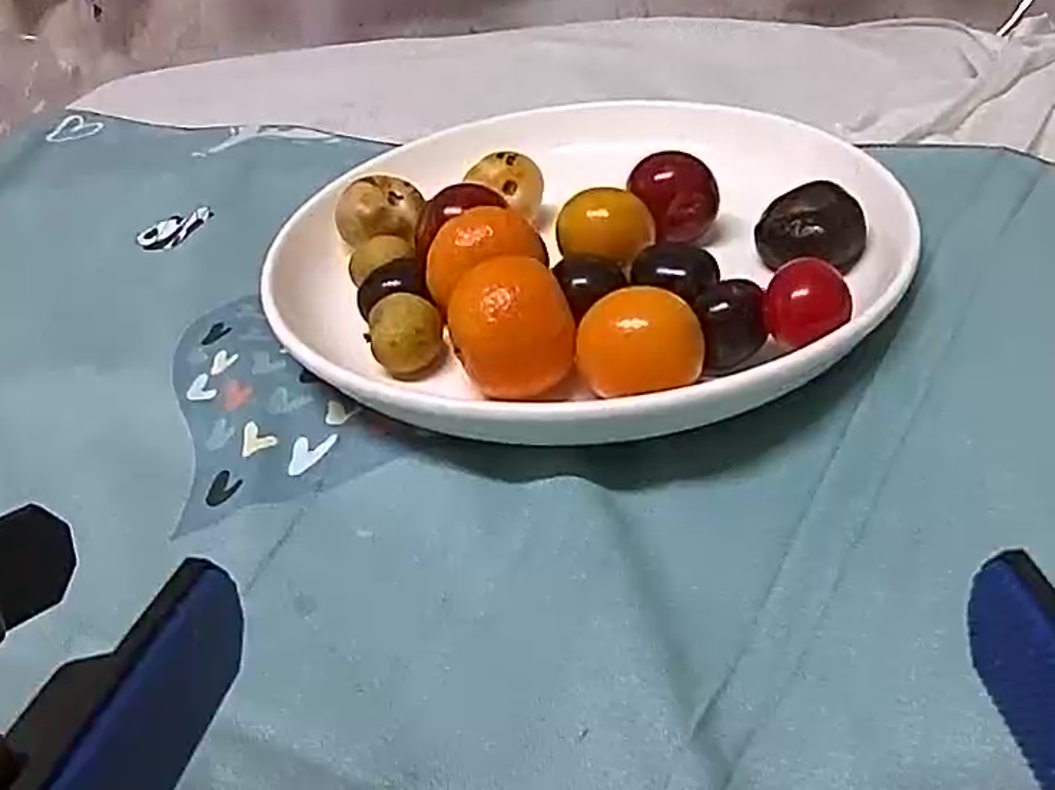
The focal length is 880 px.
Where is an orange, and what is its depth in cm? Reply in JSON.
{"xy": [507, 312], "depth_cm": 26.9}
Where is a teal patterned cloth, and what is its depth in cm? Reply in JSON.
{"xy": [603, 783], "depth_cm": 17.5}
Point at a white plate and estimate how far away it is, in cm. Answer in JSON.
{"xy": [587, 143], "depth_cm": 44.2}
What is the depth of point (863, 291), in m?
0.31
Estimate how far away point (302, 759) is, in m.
0.18
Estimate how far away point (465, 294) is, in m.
0.28
